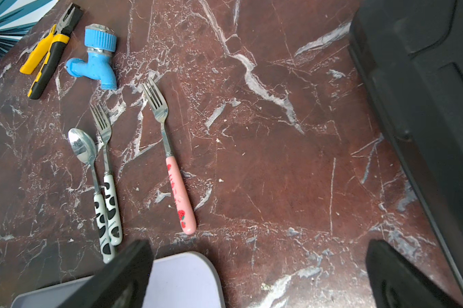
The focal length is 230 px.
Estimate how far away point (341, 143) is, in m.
0.201
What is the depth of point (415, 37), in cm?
12.0
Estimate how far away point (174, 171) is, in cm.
25.8
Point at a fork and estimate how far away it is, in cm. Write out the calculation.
Location: (151, 92)
Endpoints: (149, 78), (193, 232)
Span in the image = √((193 − 149)² + (232 − 78)²) = 160 px
Real span ≈ 19.1 cm
Depth = focal length × real span ÷ span in the image = 230 × 19.1 ÷ 160 = 27.5 cm
